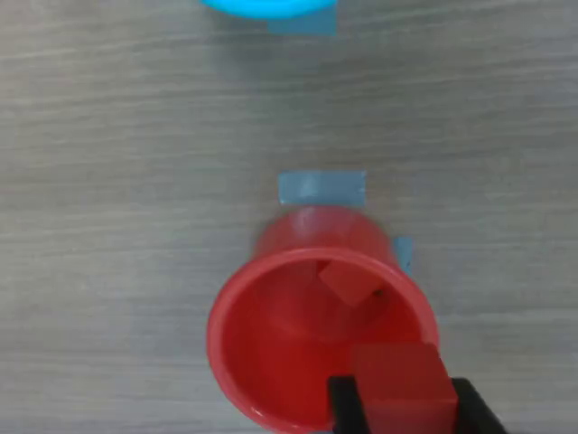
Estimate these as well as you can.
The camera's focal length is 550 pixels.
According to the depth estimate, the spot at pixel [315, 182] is 27.8 centimeters from the camera.
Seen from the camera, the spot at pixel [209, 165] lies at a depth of 28.0 centimeters.
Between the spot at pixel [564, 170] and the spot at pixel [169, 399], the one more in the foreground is the spot at pixel [564, 170].
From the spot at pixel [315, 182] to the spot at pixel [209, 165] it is 5.5 centimeters.
